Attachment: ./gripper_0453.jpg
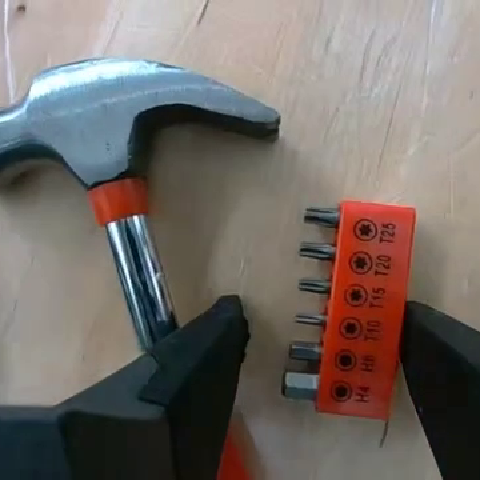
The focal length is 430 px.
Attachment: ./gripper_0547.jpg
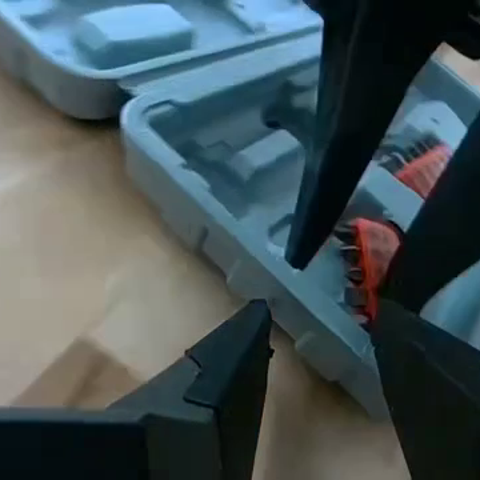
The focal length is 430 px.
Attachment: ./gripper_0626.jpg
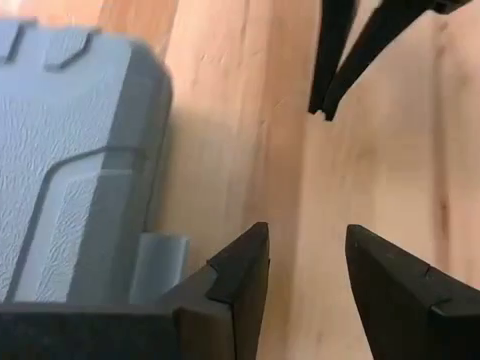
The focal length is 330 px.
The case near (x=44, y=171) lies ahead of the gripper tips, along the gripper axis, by 10 mm.
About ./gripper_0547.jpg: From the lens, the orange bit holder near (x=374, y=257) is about 150 mm away.
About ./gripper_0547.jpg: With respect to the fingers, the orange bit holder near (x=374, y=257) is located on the right.
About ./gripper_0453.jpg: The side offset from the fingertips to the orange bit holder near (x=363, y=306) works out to 8 mm to the right.
